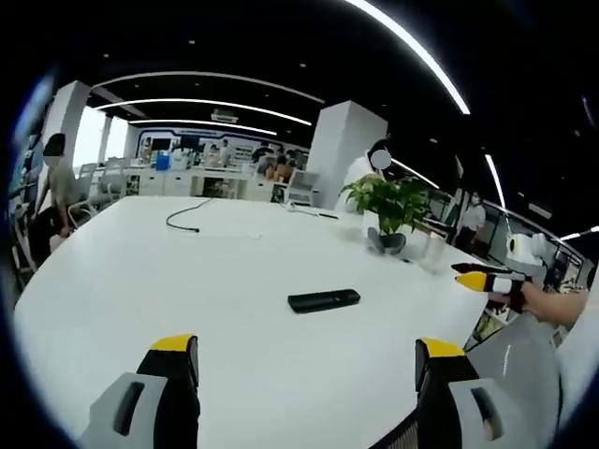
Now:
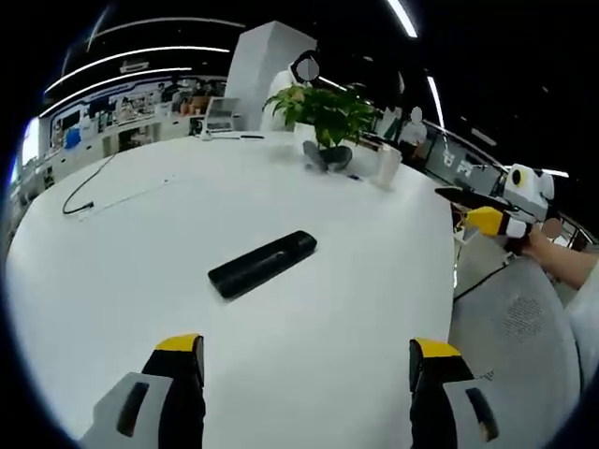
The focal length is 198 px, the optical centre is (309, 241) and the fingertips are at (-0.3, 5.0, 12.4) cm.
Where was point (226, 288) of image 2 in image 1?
[297, 307]
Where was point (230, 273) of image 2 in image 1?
[302, 300]
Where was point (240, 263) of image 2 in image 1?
[308, 296]
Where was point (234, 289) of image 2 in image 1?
[302, 309]
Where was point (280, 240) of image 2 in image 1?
[336, 291]
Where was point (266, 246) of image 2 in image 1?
[327, 292]
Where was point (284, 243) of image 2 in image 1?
[339, 293]
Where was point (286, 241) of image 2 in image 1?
[341, 293]
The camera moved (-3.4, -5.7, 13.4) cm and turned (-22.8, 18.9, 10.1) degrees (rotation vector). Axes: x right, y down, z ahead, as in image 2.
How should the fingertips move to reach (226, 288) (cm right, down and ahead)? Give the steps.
Match in image 1: (297, 307)
Lens distortion: small
Corrected for the turn = (297, 307) rotated by (22.8, -18.9, -10.1) degrees = (235, 234)
Disparity in y = 234 - 288 = -54 px
Pixels from centre = 234 - 241 = -7 px
Depth = (focal length * move down - pixels from centre * move ahead) / disparity = (198 * (-5.7) - (-7) * 13.4) / (-54) = (-1128.6 - (-93.8)) / (-54) = -1034.8 / (-54) = 19.2 cm
Right of the camera: about -8.9 cm
Down from the camera: about 5.0 cm
Offset = (right, down, depth) - fingertips = (-8.9, 5.0, 19.2) - (-0.3, 5.0, 12.4) = (-8.6, 0.0, 6.8) cm
Would the fingertips close on that exact spot? no
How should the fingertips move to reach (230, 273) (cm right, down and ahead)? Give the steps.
Match in image 1: (302, 300)
Lens distortion: small
Corrected for the turn = (302, 300) rotated by (22.8, -18.9, -10.1) degrees = (238, 227)
Disparity in y = 227 - 273 = -46 px
Pixels from centre = 227 - 241 = -14 px
Depth = (focal length * move down - pixels from centre * move ahead) / disparity = (198 * (-5.7) - (-14) * 13.4) / (-46) = (-1128.6 - (-187.6)) / (-46) = -941 / (-46) = 20.5 cm
Right of the camera: about -8.8 cm
Down from the camera: about 3.6 cm
Offset = (right, down, depth) - fingertips = (-8.8, 3.6, 20.5) - (-0.3, 5.0, 12.4) = (-8.5, -1.4, 8.1) cm
Would the fingertips close on that exact spot? no
